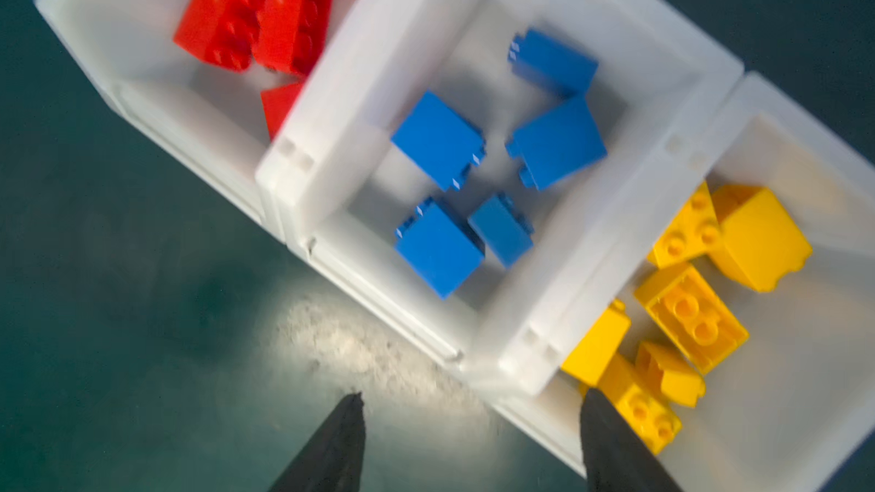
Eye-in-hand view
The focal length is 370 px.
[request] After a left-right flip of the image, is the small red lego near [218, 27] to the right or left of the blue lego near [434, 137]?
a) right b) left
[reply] a)
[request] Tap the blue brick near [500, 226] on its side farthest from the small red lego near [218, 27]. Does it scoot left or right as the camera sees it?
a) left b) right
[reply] a)
